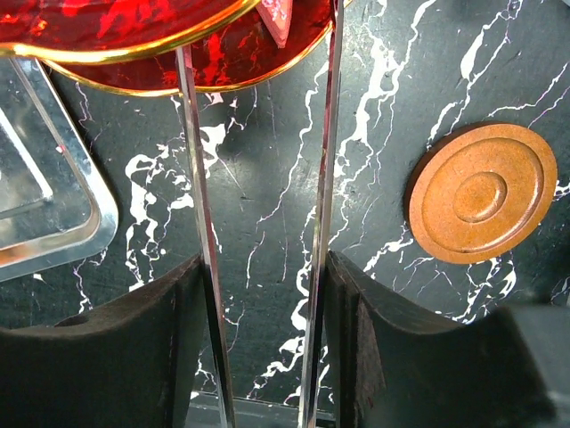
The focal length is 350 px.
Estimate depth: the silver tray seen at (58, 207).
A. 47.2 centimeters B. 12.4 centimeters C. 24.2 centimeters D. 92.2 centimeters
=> C
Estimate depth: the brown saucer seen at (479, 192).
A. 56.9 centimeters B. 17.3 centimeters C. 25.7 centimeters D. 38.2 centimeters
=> C
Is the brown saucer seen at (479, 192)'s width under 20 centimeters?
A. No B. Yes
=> B
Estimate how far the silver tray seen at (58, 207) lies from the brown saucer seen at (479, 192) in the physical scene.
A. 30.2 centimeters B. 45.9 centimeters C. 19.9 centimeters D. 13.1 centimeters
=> A
